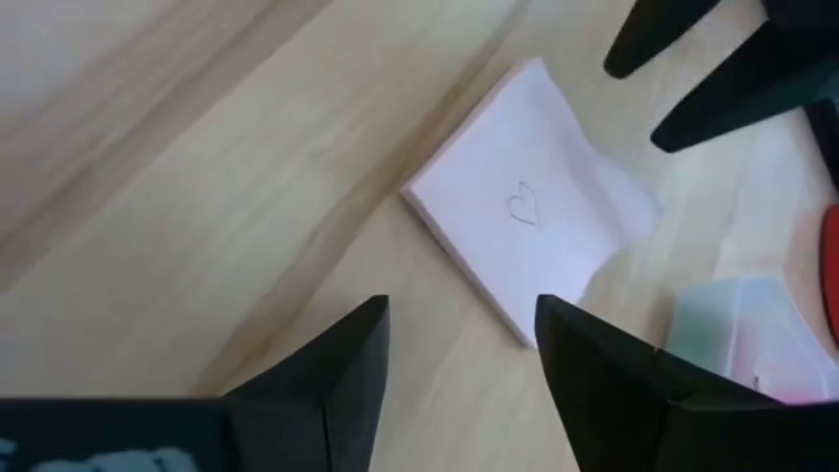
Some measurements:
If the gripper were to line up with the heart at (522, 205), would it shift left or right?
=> right
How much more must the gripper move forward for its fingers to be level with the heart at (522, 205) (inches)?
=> 2.0
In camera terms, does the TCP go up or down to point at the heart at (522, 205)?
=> up
